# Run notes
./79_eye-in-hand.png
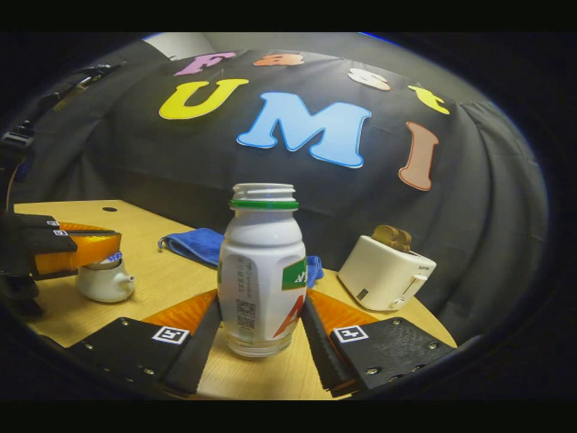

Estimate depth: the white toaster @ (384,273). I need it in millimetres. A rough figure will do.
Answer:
About 303mm.
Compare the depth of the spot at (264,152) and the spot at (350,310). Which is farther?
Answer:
The spot at (264,152), I'd say.
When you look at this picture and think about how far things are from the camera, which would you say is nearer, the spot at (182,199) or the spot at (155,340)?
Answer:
It's the spot at (155,340).
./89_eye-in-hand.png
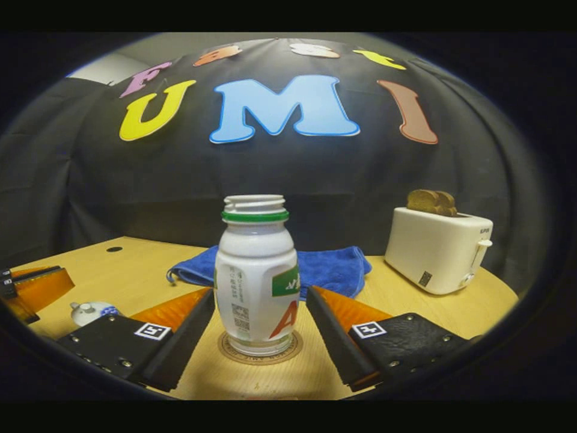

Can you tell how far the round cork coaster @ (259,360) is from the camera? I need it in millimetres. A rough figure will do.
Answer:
Roughly 129mm.
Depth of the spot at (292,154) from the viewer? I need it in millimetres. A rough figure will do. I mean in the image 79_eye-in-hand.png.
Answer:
Roughly 529mm from the viewpoint.
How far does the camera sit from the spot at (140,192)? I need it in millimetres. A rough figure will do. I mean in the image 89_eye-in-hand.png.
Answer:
It's 520mm away.
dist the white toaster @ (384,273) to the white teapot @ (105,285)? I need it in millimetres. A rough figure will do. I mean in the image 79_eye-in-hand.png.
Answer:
About 394mm apart.
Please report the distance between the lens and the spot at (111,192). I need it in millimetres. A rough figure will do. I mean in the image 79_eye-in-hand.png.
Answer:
It's 570mm away.
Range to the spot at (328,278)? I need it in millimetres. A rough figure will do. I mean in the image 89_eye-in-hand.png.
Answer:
Close to 287mm.
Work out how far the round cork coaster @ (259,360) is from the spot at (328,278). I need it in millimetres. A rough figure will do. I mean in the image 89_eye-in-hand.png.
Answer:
Somewhere around 182mm.
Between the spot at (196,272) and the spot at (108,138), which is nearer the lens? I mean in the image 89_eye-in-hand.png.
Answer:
That's the spot at (196,272).
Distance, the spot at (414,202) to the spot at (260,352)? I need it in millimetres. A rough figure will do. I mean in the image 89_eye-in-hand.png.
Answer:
Somewhere around 349mm.
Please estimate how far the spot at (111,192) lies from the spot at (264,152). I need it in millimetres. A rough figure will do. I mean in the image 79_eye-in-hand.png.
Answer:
Best guess: 660mm.
